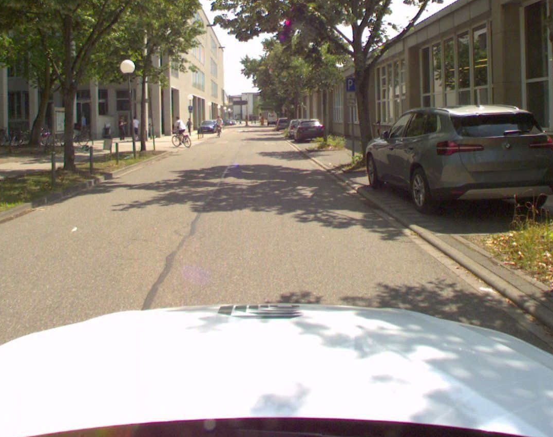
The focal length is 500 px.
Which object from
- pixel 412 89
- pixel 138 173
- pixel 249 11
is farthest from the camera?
pixel 412 89

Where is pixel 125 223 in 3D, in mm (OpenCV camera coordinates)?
(-2308, 54, 7610)

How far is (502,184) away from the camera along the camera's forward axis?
715 cm

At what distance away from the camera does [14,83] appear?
151ft

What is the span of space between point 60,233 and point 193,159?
42.4ft

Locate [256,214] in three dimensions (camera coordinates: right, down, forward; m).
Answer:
(-0.34, -0.08, 8.10)

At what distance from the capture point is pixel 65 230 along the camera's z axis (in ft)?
23.5

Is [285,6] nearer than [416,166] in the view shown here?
No

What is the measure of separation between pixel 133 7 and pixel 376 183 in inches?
400

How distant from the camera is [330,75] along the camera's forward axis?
69.6 feet

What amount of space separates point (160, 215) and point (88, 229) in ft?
4.26

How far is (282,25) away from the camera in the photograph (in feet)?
59.6

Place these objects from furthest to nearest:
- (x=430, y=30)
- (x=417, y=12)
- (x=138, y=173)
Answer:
(x=430, y=30) → (x=138, y=173) → (x=417, y=12)

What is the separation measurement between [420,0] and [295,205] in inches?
249

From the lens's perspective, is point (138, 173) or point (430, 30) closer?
point (138, 173)

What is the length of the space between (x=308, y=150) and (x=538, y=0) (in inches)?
521

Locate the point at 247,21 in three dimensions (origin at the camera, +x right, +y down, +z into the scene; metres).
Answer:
(-0.91, -6.07, 14.78)

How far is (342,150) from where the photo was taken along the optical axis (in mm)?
22238

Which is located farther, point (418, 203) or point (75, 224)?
point (418, 203)

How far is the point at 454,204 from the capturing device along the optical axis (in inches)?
337

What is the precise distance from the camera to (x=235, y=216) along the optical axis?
7882mm

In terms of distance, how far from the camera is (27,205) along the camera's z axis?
9199 millimetres

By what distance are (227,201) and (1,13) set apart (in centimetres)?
865
